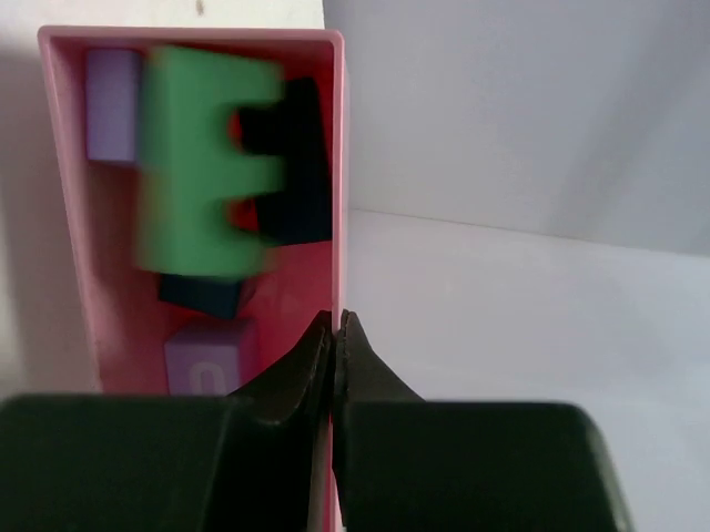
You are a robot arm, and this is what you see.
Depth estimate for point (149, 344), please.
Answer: 6.0 inches
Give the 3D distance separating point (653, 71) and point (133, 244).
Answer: 20.1 inches
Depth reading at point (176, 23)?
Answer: 7.4 inches
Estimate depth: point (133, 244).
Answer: 5.5 inches
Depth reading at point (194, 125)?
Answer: 4.3 inches
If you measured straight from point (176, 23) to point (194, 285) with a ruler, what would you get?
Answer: 4.7 inches
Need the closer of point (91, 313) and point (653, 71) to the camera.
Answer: point (91, 313)
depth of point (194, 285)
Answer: 6.1 inches
